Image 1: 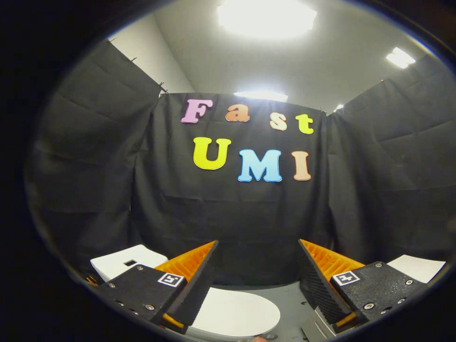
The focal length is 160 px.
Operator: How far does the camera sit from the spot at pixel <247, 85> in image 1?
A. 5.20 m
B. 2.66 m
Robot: B
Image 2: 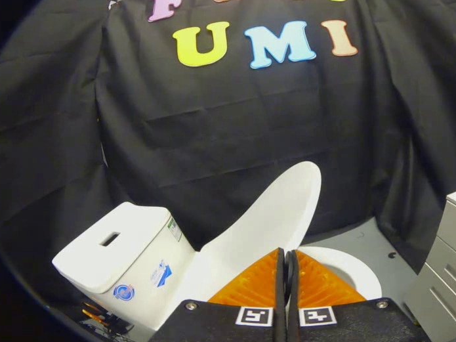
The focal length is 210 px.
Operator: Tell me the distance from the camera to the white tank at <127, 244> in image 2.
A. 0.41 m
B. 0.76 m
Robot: A
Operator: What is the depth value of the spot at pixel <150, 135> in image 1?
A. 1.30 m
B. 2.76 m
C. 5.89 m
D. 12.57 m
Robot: A
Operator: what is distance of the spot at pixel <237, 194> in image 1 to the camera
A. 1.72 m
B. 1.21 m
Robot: B
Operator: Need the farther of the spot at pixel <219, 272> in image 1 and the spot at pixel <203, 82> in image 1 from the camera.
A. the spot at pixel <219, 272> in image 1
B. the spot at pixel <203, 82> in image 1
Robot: B
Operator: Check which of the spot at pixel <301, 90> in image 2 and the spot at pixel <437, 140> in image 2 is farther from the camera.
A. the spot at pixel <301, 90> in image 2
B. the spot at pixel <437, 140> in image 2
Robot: A
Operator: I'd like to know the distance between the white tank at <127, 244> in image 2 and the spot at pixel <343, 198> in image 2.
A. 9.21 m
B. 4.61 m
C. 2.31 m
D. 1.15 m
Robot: D
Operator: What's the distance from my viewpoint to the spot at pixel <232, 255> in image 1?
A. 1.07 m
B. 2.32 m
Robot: A
